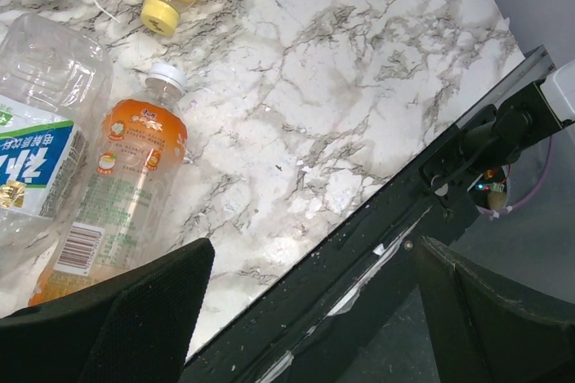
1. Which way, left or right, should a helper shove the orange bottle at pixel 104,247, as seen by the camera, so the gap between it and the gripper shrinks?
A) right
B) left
A
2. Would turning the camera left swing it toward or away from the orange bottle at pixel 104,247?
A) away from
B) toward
B
